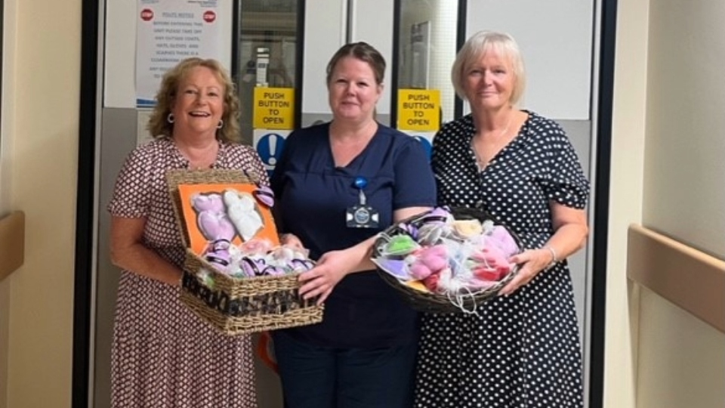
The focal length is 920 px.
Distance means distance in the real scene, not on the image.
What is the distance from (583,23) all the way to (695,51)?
0.45 meters

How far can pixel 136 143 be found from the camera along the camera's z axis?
285 centimetres

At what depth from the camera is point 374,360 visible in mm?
2389

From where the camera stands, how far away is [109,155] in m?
2.85

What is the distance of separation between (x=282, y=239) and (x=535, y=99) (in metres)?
1.01

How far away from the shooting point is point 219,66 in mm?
2453

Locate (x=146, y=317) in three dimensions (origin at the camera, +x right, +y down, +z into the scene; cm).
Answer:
(-56, 30, 241)

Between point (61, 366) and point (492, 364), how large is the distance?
1417mm

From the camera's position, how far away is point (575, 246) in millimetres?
2322

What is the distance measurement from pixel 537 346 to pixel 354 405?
1.64ft

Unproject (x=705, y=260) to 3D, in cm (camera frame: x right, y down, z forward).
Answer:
(87, 14, 234)

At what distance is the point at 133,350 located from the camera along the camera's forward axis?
7.96 feet

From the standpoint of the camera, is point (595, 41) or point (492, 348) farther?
point (595, 41)

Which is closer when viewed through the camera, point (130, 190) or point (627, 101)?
point (130, 190)

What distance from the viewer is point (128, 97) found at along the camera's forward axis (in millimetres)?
2836

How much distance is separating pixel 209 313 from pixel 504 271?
67 centimetres

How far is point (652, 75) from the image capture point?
9.39ft

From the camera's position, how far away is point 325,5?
9.32 feet

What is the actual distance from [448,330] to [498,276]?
1.11 feet

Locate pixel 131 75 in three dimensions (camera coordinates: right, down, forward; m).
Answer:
(-0.71, -0.39, 2.83)

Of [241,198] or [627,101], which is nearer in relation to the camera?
[241,198]
